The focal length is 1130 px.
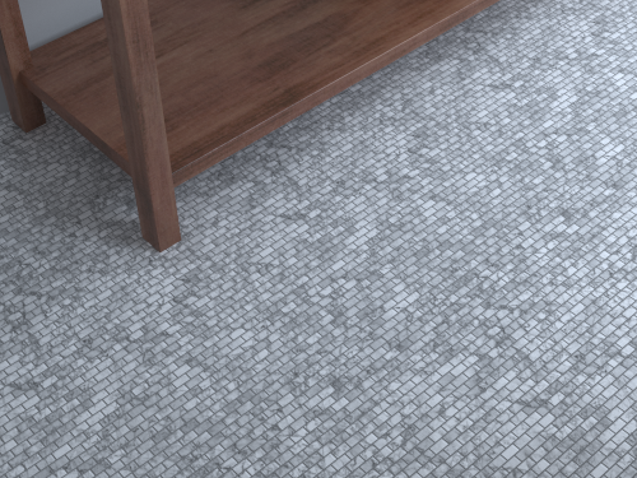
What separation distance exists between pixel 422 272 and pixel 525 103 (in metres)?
0.58

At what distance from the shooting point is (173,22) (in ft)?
8.26

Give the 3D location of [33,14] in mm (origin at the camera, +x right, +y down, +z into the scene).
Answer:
(-628, -495, 2472)

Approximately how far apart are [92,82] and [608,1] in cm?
132

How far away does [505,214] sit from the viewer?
2.30m

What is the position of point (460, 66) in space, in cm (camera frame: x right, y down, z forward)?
(33, -41, 265)

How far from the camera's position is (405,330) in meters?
2.09

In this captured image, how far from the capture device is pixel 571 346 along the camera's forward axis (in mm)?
2058

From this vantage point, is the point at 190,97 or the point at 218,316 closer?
the point at 218,316

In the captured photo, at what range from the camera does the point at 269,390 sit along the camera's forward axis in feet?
6.56

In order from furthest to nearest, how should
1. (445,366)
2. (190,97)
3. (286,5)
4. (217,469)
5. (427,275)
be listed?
(286,5) > (190,97) > (427,275) > (445,366) > (217,469)

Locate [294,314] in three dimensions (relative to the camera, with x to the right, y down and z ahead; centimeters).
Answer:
(-4, 14, 212)

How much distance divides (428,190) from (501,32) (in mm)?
604

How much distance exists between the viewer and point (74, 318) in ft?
6.97

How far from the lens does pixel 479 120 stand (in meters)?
2.51

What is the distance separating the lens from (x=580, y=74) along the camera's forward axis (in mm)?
2624

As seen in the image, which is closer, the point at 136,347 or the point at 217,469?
the point at 217,469

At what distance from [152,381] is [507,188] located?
85cm

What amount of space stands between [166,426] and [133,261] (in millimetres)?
403

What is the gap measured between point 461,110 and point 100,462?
3.77 feet

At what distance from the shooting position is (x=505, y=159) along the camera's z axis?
2416 mm

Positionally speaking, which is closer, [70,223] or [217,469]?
[217,469]

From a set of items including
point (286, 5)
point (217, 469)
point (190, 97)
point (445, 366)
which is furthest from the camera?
point (286, 5)
